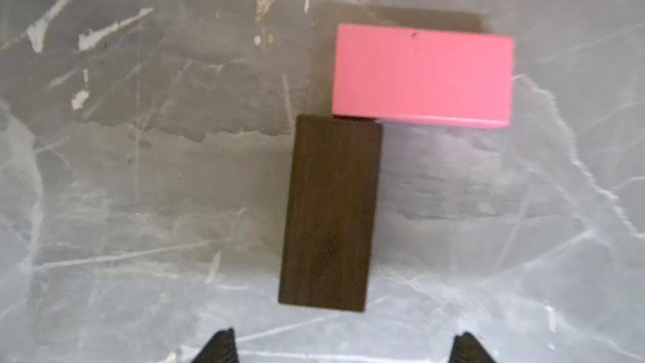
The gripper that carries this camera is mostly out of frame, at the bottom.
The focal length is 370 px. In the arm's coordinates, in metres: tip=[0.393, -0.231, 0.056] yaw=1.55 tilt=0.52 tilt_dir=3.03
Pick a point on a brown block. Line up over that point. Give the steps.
Brown block: at (330, 214)
Spot straight below the gripper: (333, 311)
Error right in the picture ≈ -0.002 m
Error up in the picture ≈ 0.030 m
Picture right, in the arm's axes = (cos(yaw), sin(yaw)) = (cos(1.55), sin(1.55)) = (0.021, 1.000)
Picture up, in the arm's axes = (-sin(yaw), cos(yaw)) = (-1.000, 0.021)
Move = error right * picture right + error up * picture up = -0.002 * (0.021, 1.000) + 0.030 * (-1.000, 0.021) = (-0.030, -0.001) m
Goal = tip + move = (0.393, -0.231) + (-0.030, -0.001) = (0.363, -0.232) m
Distance to move = sqrt((-0.030)^2 + (-0.001)^2) = 0.030 m
Lined up before the move (within 0.02 m)? 0.030 >= 0.02, so no
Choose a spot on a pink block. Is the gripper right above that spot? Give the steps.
Pink block: at (423, 79)
Spot straight below the gripper: (333, 311)
Error right in the picture ≈ 0.030 m
Error up in the picture ≈ 0.072 m
Picture right, in the arm's axes = (cos(yaw), sin(yaw)) = (cos(1.55), sin(1.55)) = (0.021, 1.000)
Picture up, in the arm's axes = (-sin(yaw), cos(yaw)) = (-1.000, 0.021)
Move = error right * picture right + error up * picture up = 0.030 * (0.021, 1.000) + 0.072 * (-1.000, 0.021) = (-0.071, 0.032) m
Goal = tip + move = (0.393, -0.231) + (-0.071, 0.032) = (0.322, -0.199) m
Distance to move = sqrt((-0.071)^2 + 0.032^2) = 0.078 m
Lined up (within 0.02 m)? 0.078 >= 0.02, so no
